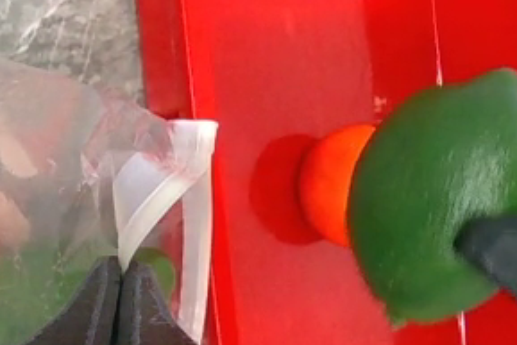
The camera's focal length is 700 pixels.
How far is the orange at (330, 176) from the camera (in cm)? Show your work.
Physical size ≈ 6.3 cm
Endpoints: (318, 231), (341, 130)
Size in the image = sqrt((341 - 318)^2 + (231 - 130)^2) = 104 px
Depth = focal length * physical size / size in the image = 700 * 6.3 / 104 = 42.4 cm
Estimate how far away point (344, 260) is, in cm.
47.1
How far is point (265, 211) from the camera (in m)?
0.438
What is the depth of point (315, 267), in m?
0.458
